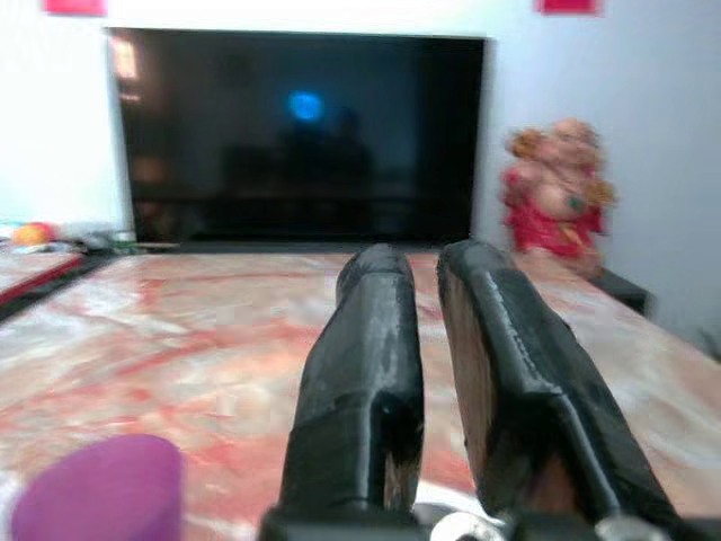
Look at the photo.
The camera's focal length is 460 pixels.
i need the depth for point (6, 348)
1) 274.1 centimeters
2) 90.2 centimeters
3) 51.8 centimeters
4) 157.3 centimeters
3
Which of these is closer to the viewer: point (59, 321) or point (246, 418)?
1) point (59, 321)
2) point (246, 418)
2
distance point (242, 411) and point (6, 348)
1) 32.5 centimeters
2) 70.5 centimeters
3) 47.8 centimeters
1
quick q: point (205, 326) farther from cam than point (567, 196)?
1) No
2) Yes
1
